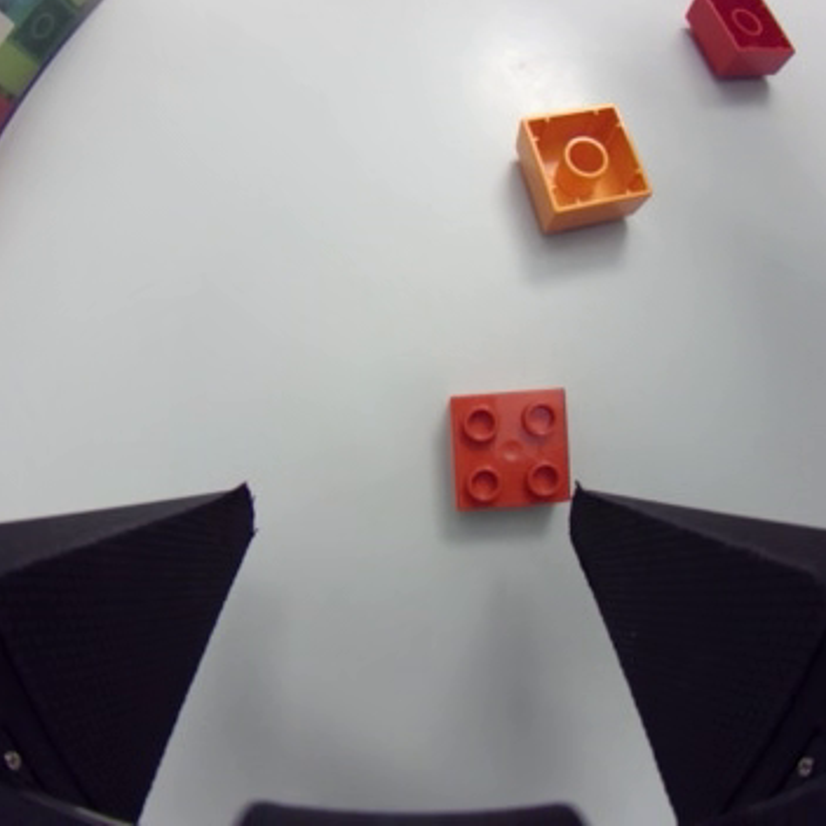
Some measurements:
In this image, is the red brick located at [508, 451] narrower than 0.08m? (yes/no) yes
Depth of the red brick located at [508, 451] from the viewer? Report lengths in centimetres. 14.2cm
